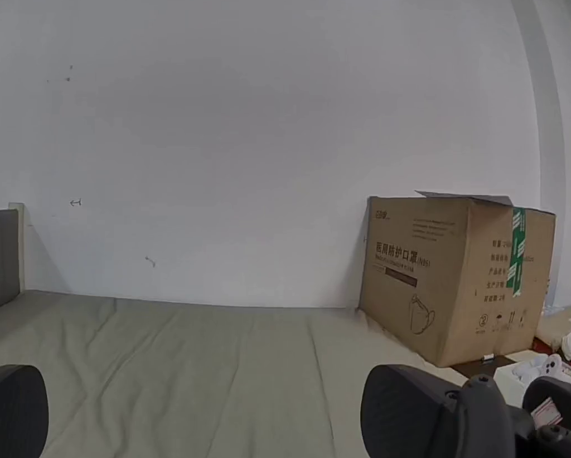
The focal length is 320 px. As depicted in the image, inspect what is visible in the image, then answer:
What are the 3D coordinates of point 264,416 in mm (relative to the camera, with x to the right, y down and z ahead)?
(-24, 374, 570)

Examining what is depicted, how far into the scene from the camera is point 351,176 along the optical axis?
1383 mm

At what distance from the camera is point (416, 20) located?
142.7 centimetres

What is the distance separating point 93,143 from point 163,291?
684mm

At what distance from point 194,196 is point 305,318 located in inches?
25.58

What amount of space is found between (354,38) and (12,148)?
1.66 meters

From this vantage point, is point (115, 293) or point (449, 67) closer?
point (115, 293)

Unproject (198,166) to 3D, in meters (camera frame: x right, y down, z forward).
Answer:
(-0.339, -0.249, 1.210)

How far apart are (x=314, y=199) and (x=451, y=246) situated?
62.0cm

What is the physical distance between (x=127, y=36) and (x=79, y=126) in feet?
1.49

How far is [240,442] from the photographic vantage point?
0.48 metres

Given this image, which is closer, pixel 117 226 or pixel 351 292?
pixel 117 226

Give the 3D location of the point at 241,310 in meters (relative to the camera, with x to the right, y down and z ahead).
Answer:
(-0.165, 0.323, 1.219)

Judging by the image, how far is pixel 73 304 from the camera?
979mm

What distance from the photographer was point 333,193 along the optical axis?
1368 mm

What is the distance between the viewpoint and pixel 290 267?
1339 mm

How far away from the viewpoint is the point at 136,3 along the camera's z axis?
1074mm

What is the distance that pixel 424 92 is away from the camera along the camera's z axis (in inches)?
57.35

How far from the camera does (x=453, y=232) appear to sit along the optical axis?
2.908 ft

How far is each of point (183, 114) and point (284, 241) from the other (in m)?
0.66

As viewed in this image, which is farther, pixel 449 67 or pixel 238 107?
pixel 449 67
